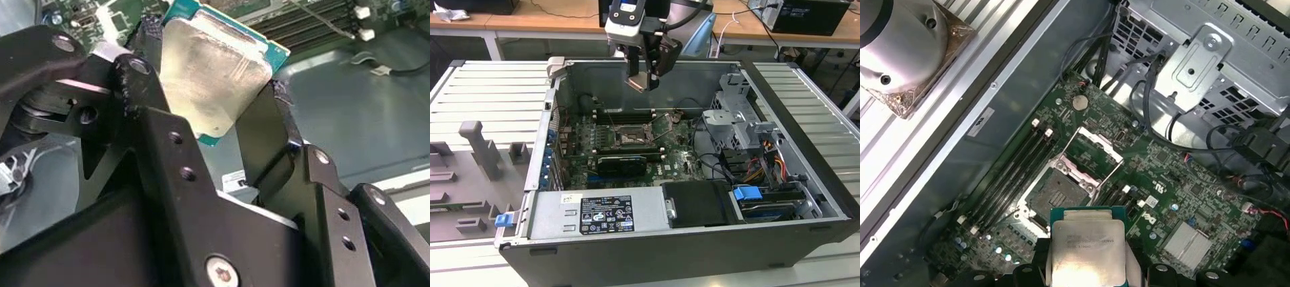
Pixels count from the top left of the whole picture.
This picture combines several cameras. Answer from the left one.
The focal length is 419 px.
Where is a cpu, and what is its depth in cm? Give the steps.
Position in the image: (214, 82)
Edge pixels: (164, 27), (251, 100)
Size in the image = sqrt((251 - 164)^2 + (100 - 27)^2) = 114 px
Physical size ≈ 4.0 cm
Distance = focal length * physical size / size in the image = 419 * 4.0 / 114 = 14.7 cm
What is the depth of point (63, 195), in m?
0.339
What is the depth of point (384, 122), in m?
0.269
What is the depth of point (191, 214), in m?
0.070
